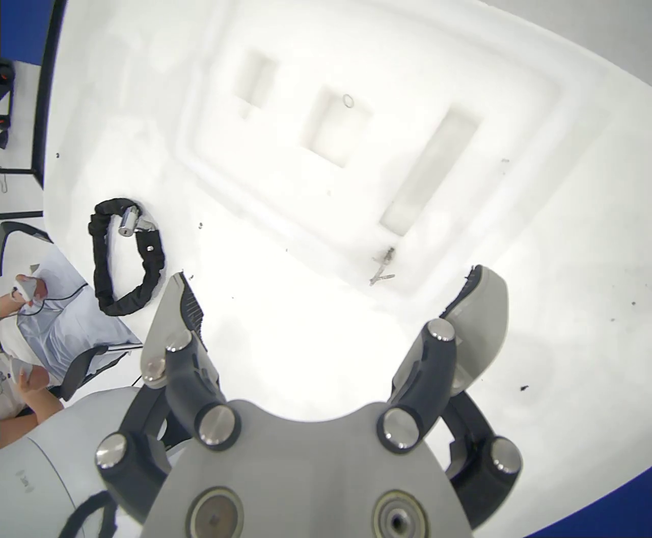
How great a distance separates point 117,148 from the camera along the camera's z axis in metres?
0.361

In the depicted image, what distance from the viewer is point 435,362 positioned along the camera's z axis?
75 millimetres

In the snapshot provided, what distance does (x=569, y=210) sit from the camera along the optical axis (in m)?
0.170

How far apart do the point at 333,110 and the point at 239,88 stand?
0.101 m

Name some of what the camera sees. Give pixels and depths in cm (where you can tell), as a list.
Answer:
- key [382, 267]: 20.8 cm
- foam tray [510, 117]: 15.2 cm
- small ring [348, 101]

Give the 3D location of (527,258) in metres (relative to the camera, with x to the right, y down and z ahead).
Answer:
(0.169, -0.002, 0.189)

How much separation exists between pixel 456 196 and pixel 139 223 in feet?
1.320

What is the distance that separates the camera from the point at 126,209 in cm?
35.5

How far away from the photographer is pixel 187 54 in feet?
0.895

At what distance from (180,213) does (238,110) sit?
0.178 m

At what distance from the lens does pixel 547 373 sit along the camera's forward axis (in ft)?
0.650

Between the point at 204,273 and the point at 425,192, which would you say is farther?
the point at 204,273

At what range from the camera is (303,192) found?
0.222 m

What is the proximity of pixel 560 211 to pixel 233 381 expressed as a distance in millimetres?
432

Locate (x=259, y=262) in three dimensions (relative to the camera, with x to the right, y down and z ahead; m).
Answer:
(-0.075, 0.002, 0.298)

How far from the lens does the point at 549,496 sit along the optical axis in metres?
0.214

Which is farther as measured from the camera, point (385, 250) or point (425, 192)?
point (385, 250)

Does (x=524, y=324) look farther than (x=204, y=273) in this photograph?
No
